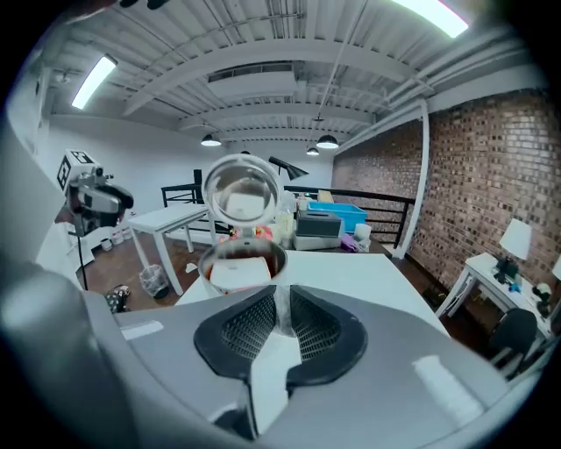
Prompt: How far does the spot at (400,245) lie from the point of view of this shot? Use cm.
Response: Estimated at 193.4 cm.

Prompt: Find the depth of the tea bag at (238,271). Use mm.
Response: That's 195 mm.

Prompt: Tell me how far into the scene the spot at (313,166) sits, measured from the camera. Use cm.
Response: The camera is 530.1 cm from the spot at (313,166).

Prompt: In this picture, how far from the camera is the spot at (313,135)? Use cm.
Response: Looks like 456.8 cm.

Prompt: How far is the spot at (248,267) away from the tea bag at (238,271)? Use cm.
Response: Estimated: 1.8 cm.

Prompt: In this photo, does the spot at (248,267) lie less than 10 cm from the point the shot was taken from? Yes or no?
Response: No

